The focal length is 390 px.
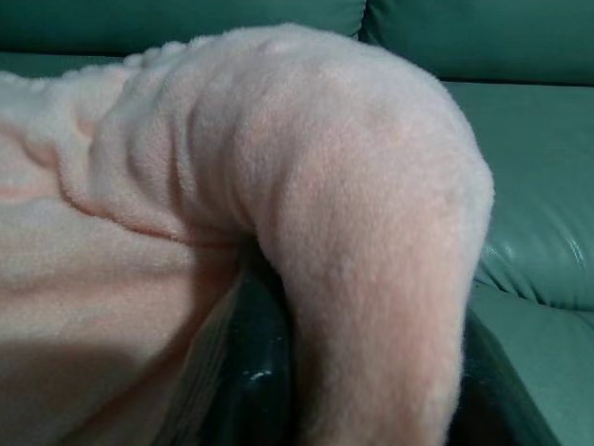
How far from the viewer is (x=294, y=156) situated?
66 mm

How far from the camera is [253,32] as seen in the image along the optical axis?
100mm

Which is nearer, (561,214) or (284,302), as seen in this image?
(284,302)

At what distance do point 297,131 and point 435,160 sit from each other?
0.024m

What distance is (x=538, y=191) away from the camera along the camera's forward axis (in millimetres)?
400

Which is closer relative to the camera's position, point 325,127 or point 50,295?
point 325,127

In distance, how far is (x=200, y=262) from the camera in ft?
0.334

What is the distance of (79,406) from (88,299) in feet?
0.083

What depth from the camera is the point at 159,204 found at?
0.101 meters

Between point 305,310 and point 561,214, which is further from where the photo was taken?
point 561,214

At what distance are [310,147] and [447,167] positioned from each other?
0.022 meters

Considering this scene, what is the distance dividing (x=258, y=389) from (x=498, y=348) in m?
0.037

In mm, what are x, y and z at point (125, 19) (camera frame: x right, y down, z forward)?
(-191, -227, 433)

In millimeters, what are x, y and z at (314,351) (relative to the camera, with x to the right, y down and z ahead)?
(3, 20, 61)

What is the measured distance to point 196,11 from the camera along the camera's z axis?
43.4 cm

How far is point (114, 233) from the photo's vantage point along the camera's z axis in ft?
0.345

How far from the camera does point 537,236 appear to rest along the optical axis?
373 millimetres

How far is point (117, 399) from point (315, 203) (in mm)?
71

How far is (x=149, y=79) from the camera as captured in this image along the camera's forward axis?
0.367ft

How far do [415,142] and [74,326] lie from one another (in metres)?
0.092

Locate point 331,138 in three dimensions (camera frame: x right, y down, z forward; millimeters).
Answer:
(6, -14, 65)

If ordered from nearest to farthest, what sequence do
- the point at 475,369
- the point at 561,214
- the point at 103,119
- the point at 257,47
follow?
1. the point at 475,369
2. the point at 257,47
3. the point at 103,119
4. the point at 561,214

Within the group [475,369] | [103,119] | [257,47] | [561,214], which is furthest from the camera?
[561,214]
